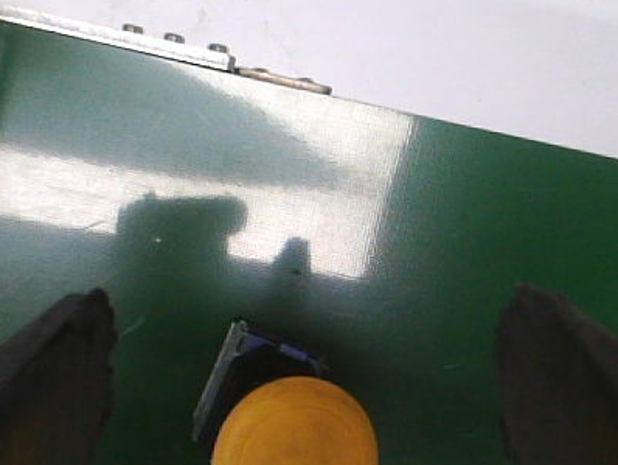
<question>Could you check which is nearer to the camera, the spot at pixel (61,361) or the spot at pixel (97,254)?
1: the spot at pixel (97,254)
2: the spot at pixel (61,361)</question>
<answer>2: the spot at pixel (61,361)</answer>
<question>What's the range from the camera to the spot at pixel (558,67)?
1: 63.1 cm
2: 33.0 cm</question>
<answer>2: 33.0 cm</answer>
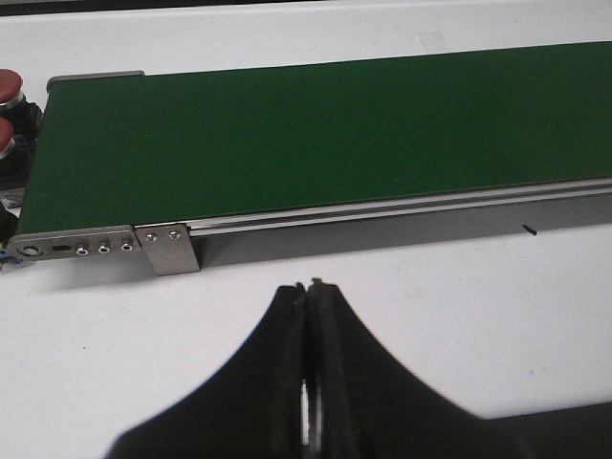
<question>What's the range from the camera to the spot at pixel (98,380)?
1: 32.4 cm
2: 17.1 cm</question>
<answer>1: 32.4 cm</answer>
